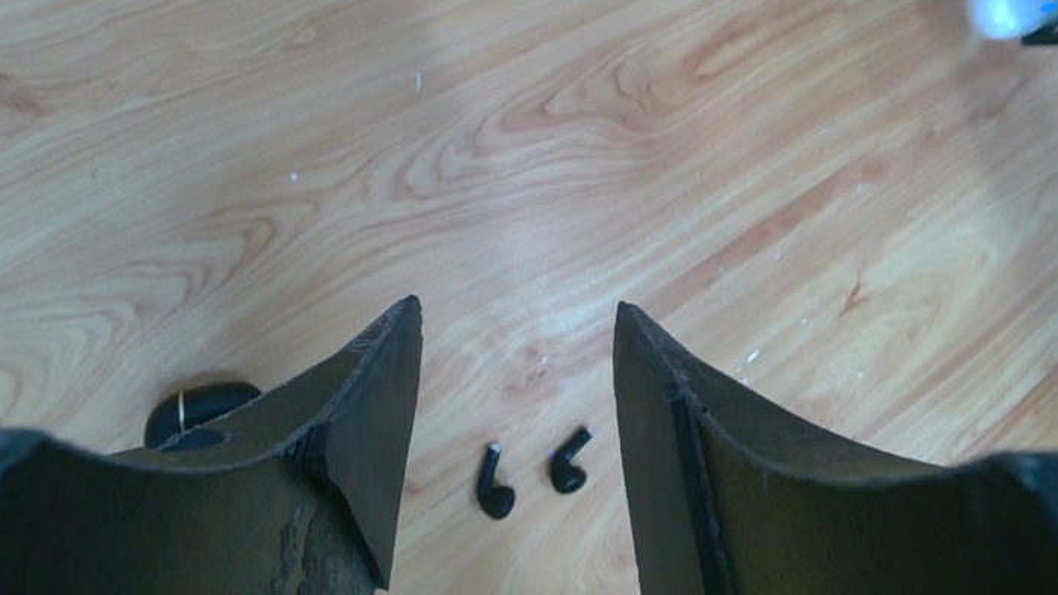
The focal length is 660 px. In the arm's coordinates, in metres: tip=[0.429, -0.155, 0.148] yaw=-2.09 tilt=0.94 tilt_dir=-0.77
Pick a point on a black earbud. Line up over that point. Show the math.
Black earbud: at (566, 474)
Spot straight below the gripper: (414, 282)
Error right in the image ≈ 0.069 m
Error up in the image ≈ -0.089 m
Image right, in the arm's axes = (cos(yaw), sin(yaw)) = (cos(-2.09), sin(-2.09)) = (-0.496, -0.868)
Image up, in the arm's axes = (-sin(yaw), cos(yaw)) = (0.868, -0.496)
Move = error right × image right + error up × image up = 0.069 × (-0.496, -0.868) + (-0.089) × (0.868, -0.496) = (-0.111, -0.016) m
Target = tip + move = (0.429, -0.155) + (-0.111, -0.016) = (0.318, -0.171) m
Length of the move = √((-0.111)² + (-0.016)²) = 0.112 m
Already lined up (within 0.02 m)? 0.112 ≥ 0.02, so no
